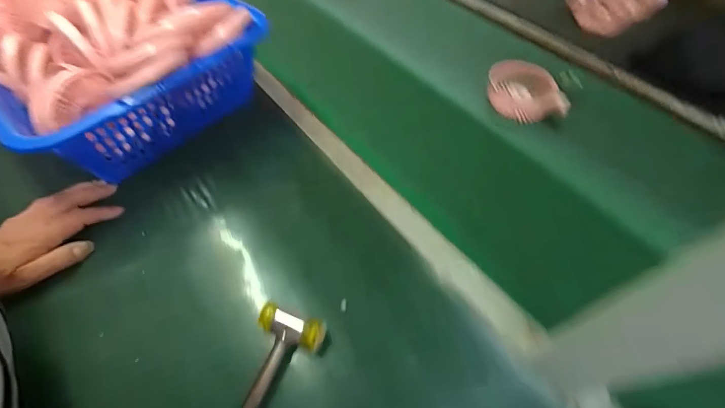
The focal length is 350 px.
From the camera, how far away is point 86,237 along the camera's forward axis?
0.37m

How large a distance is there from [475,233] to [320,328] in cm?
21.0

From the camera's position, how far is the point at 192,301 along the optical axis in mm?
362

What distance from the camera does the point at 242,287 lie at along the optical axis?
1.224 feet

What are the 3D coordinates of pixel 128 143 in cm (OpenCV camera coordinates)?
(-25.5, -6.6, 38.6)

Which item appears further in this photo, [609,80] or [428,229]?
[609,80]

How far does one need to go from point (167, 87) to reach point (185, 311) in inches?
8.98

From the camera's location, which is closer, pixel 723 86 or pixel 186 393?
pixel 186 393

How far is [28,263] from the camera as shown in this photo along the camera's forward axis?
33.4cm

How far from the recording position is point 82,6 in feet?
1.22

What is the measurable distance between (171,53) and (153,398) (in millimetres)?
326

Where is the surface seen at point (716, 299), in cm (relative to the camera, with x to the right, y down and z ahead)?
(48.1, 13.0, 48.0)

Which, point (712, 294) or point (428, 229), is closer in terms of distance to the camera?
point (428, 229)

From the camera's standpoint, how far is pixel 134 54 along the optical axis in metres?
0.33

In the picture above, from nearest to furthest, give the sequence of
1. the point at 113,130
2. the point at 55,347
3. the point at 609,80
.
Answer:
the point at 55,347 → the point at 113,130 → the point at 609,80

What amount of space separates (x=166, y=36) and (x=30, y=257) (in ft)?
0.81

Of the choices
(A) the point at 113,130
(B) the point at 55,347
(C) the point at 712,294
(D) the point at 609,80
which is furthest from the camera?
(D) the point at 609,80

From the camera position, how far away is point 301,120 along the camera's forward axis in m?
0.49

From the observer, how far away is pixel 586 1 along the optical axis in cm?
64.6

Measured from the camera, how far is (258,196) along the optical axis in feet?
1.37

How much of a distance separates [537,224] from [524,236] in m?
0.02

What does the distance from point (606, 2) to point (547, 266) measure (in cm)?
57.5

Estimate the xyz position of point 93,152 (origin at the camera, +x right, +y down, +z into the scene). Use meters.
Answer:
(-0.285, -0.054, 0.374)
